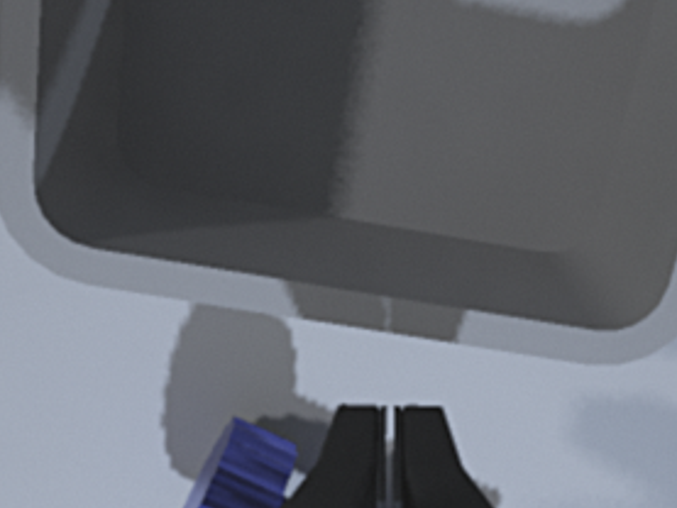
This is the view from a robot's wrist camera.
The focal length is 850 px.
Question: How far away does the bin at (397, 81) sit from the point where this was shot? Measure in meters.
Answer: Looks like 0.178 meters.

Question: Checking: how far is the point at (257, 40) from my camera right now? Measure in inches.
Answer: Its depth is about 7.0 inches.

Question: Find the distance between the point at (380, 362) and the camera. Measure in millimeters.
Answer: I'd estimate 200 millimeters.

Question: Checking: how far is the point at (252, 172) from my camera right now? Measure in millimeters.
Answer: 185 millimeters from the camera.

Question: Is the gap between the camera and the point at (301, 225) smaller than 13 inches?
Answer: yes

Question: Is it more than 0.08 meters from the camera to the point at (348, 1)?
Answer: yes

